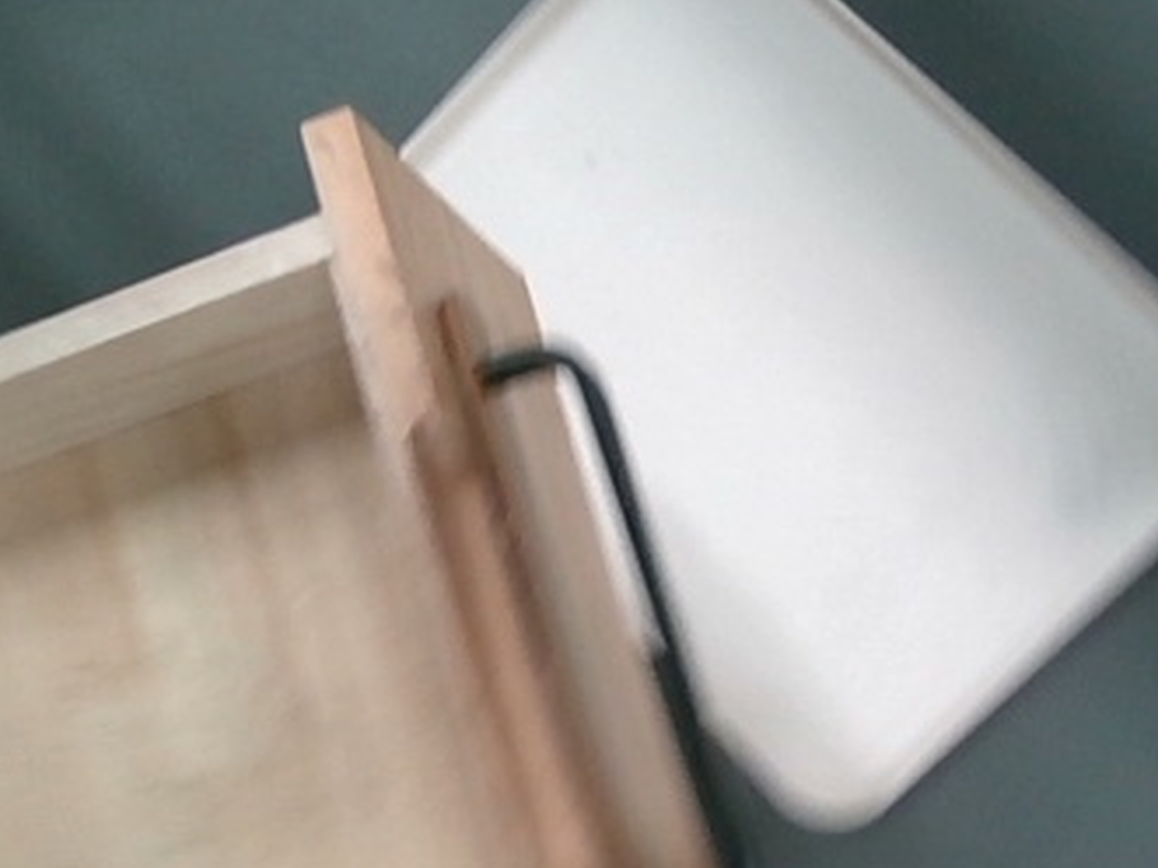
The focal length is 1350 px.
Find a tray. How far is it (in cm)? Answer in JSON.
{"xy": [876, 379], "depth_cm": 60.2}
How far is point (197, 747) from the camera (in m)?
0.40
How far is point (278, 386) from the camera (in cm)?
40.3
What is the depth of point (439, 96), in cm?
65.1
